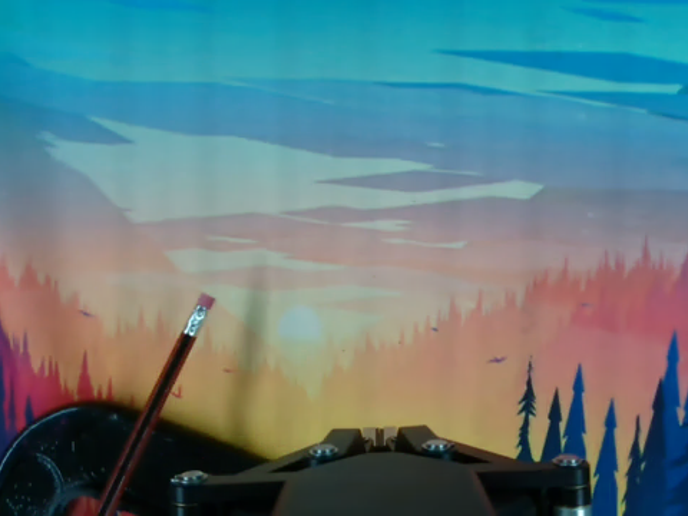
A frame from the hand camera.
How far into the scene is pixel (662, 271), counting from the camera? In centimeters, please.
30.7 centimeters.

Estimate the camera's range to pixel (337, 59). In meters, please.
0.315 meters.

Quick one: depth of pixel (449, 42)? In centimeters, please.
30.9 centimeters.

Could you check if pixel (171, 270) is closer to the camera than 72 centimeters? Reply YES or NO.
YES.

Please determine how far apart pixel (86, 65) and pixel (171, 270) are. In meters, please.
0.107 meters.

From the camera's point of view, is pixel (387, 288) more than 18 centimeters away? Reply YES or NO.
YES.

